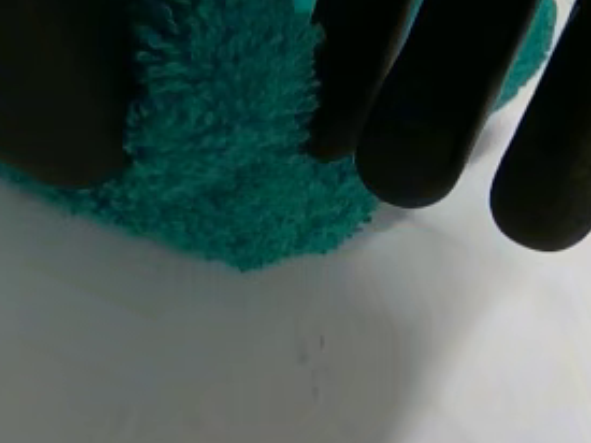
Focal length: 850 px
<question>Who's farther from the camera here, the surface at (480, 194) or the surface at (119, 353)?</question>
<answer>surface at (480, 194)</answer>
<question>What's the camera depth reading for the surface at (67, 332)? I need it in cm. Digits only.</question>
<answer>12.8</answer>
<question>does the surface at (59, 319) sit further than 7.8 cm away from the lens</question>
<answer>Yep</answer>
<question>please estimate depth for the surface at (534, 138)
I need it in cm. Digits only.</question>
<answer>12.0</answer>
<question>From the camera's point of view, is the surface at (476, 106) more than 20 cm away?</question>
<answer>Nope</answer>
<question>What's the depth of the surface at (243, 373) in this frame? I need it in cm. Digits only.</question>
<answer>14.2</answer>
